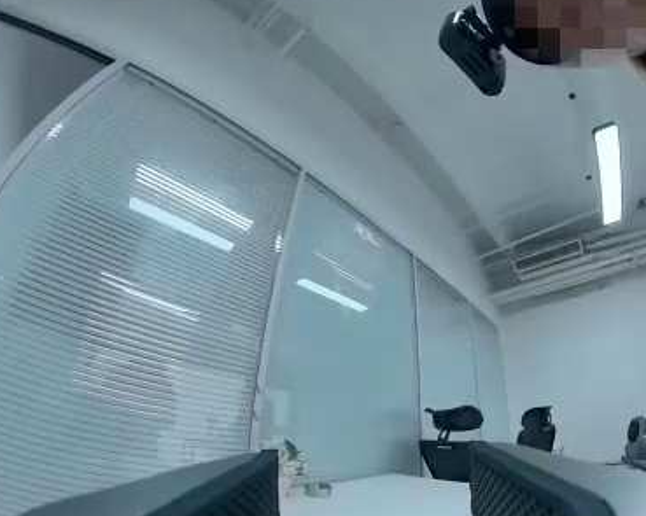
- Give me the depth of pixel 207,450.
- 68.3 centimeters, roughly.
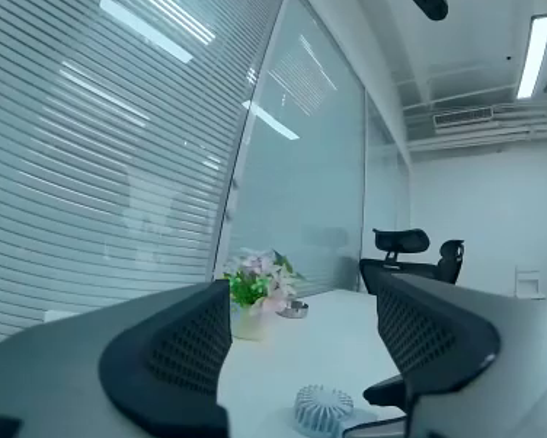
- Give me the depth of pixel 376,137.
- 173.2 centimeters, roughly.
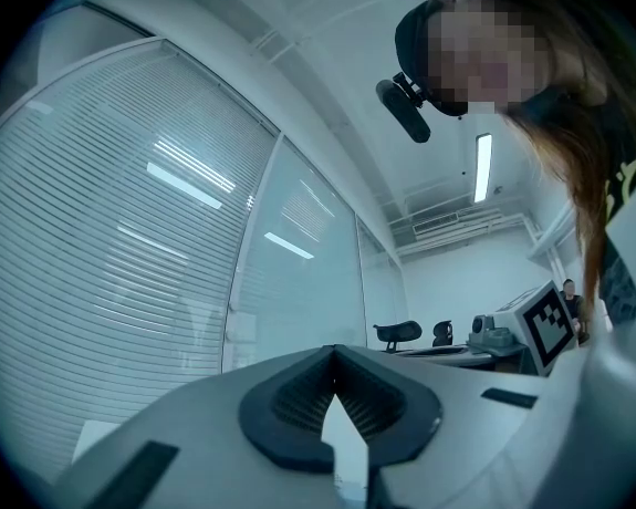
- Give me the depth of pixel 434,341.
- 131.3 centimeters, roughly.
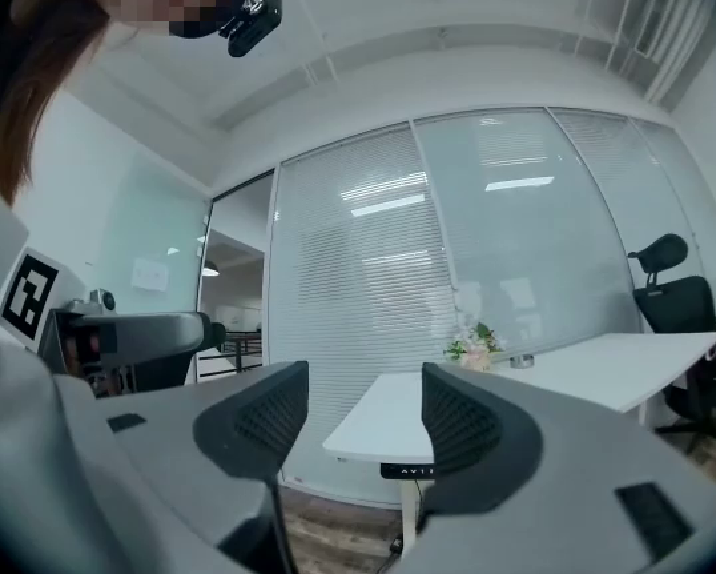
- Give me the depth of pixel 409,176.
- 106.1 centimeters, roughly.
